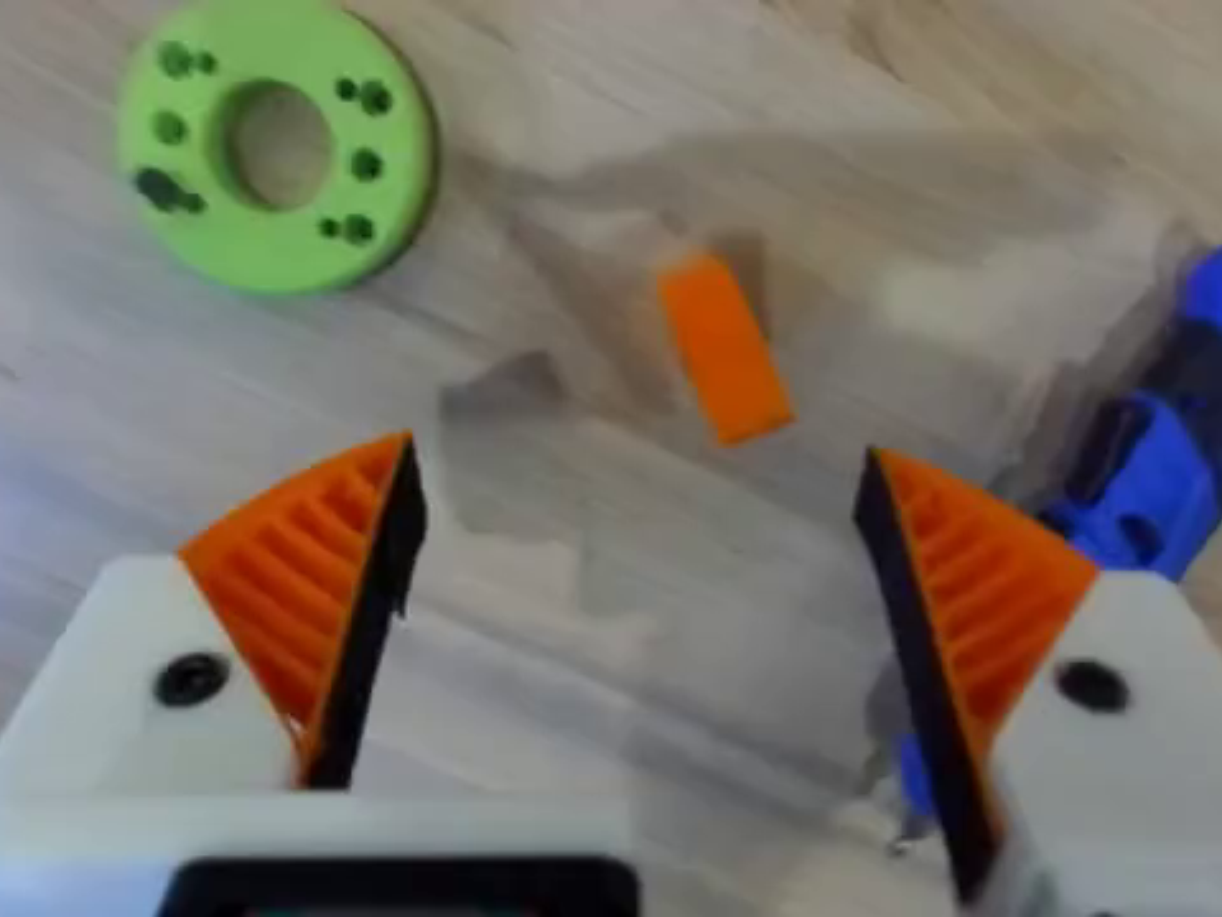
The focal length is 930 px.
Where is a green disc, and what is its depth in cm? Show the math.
Pixel: (235, 47)
Edges: (120, 146), (434, 146)
Span in pixels = 434 - 120 = 314 px
Real span ~ 9.5 cm
Depth = focal length * real span / span in pixels = 930 * 9.5 / 314 = 28.1 cm
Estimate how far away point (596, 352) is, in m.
0.318
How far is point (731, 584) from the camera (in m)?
0.333
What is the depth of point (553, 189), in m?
0.308
